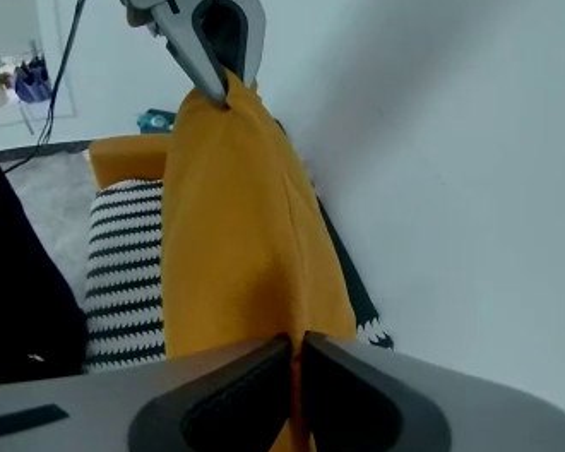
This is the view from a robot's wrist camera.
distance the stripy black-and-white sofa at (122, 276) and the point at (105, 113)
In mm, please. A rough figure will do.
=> It comes to 1140 millimetres.
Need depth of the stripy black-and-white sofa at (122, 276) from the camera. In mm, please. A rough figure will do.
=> I'd estimate 695 millimetres.
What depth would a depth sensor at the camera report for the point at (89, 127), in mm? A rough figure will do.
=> It's roughly 1299 millimetres from the lens.
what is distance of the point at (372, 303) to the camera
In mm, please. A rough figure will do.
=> Looks like 551 millimetres.
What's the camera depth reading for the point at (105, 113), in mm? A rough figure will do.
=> The depth is 1280 millimetres.
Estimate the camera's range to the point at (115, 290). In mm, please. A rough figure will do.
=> Roughly 668 millimetres.
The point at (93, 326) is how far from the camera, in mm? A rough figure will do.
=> About 602 millimetres.
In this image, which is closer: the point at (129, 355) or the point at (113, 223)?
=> Should be the point at (129, 355).
